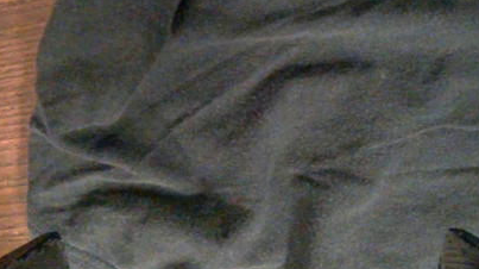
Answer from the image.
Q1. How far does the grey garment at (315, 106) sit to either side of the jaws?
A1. 26 mm to the right

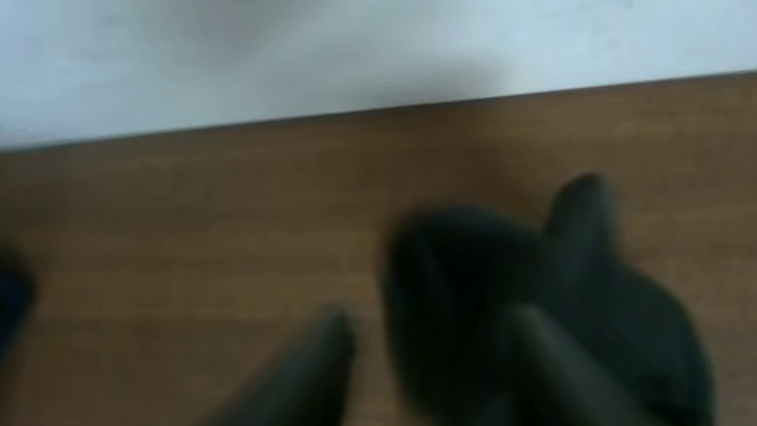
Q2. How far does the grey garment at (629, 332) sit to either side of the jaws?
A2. 109 mm to the right

